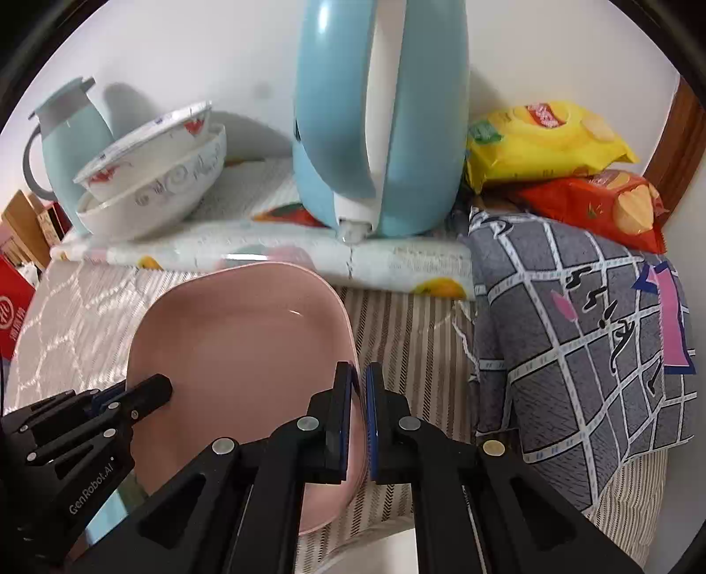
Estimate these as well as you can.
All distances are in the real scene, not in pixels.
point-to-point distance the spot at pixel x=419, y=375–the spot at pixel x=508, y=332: 64 mm
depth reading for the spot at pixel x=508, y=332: 120 mm
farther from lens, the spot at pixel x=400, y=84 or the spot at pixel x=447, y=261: the spot at pixel x=447, y=261
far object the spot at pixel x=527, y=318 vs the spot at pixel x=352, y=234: the spot at pixel x=352, y=234
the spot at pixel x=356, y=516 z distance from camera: 117 mm
